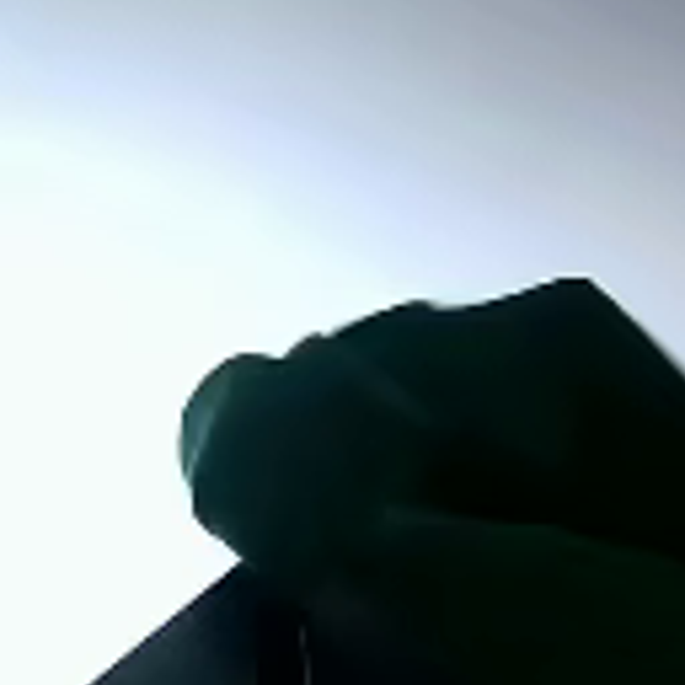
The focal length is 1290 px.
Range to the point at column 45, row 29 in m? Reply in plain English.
It's about 0.467 meters away.

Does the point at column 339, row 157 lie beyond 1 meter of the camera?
No.

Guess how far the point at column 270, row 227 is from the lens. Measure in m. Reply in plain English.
The camera is 0.511 meters from the point at column 270, row 227.

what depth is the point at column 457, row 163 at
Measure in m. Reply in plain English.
Close to 0.531 meters.

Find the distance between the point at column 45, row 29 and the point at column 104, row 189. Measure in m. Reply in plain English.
The distance is about 0.062 meters.

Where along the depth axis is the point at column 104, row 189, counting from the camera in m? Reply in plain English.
0.485 meters, roughly.

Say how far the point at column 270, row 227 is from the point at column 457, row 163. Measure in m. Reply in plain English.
Somewhere around 0.082 meters.

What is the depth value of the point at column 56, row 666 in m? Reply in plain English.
Close to 0.471 meters.

